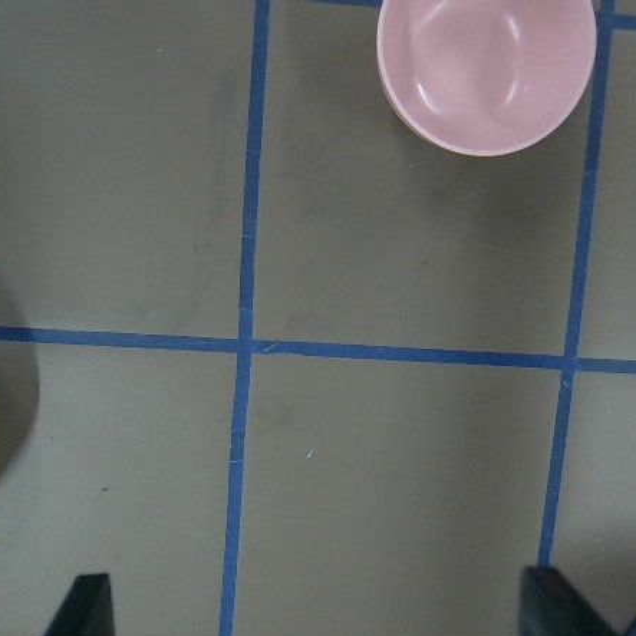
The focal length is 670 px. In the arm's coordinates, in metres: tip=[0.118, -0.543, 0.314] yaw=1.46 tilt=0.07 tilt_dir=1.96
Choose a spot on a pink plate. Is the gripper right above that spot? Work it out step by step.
Pink plate: pixel (481, 75)
Going straight down, the gripper lands at: (255, 398)
Gap right in the picture ~ 0.155 m
Gap up in the picture ~ 0.215 m
Picture right, in the arm's axes = (cos(yaw), sin(yaw)) = (cos(1.46), sin(1.46)) = (0.111, 0.994)
Picture up, in the arm's axes = (-sin(yaw), cos(yaw)) = (-0.994, 0.111)
Move = gap right * picture right + gap up * picture up = 0.155 * (0.111, 0.994) + 0.215 * (-0.994, 0.111) = (-0.197, 0.178) m
New position = tip + move = (0.118, -0.543) + (-0.197, 0.178) = (-0.079, -0.365) m
Length of the move = sqrt((-0.197)**2 + 0.178**2) = 0.266 m
Lined up (within 0.02 m)? 0.266 >= 0.02, so no
